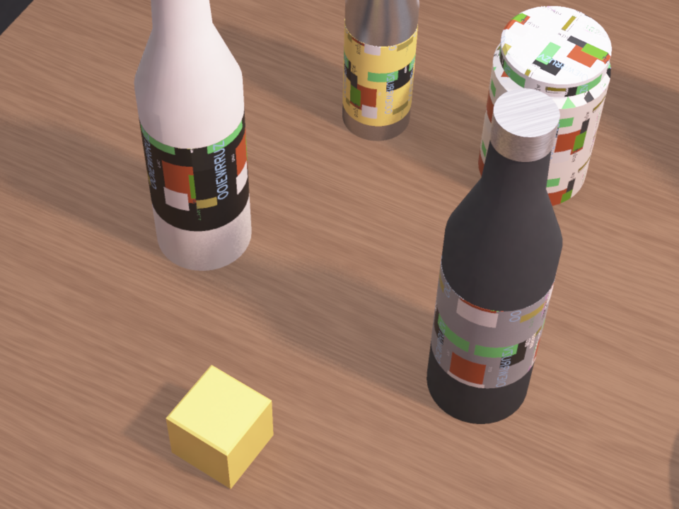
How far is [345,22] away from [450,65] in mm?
129

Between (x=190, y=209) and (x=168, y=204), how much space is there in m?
0.01

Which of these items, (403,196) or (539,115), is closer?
(539,115)

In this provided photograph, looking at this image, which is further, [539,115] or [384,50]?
[384,50]

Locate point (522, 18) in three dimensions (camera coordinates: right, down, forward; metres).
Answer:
(0.110, -0.142, 0.813)

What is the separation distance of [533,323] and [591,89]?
0.17 meters

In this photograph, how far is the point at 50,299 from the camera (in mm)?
828

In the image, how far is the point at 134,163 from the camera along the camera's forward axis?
0.90 metres

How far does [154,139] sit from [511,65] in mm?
213

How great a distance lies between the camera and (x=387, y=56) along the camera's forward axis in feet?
2.78

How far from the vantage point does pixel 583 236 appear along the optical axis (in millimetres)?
864

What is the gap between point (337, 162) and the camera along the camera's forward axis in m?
0.90

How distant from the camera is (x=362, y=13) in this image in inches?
32.53

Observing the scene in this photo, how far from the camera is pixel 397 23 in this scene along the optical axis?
0.83m

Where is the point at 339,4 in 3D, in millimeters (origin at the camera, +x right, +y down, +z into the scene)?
(0, -183, 989)

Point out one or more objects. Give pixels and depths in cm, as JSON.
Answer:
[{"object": "jar", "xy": [561, 72], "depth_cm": 78.6}, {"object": "bottle", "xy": [498, 268], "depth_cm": 66.5}]

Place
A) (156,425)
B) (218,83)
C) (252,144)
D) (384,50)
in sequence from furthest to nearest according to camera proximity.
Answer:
(252,144) → (384,50) → (156,425) → (218,83)

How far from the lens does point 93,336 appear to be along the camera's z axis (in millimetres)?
812
